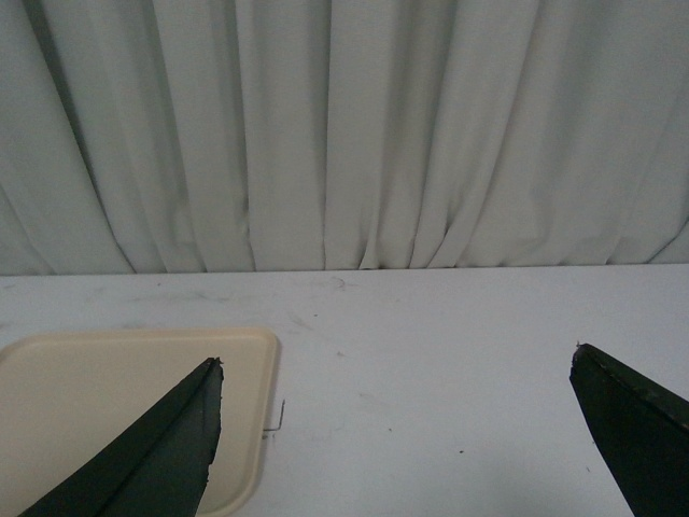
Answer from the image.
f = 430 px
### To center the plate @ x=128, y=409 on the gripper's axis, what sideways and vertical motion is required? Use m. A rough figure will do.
0.22 m left and 0.26 m down

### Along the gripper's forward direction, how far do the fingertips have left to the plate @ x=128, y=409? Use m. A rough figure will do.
0.21 m

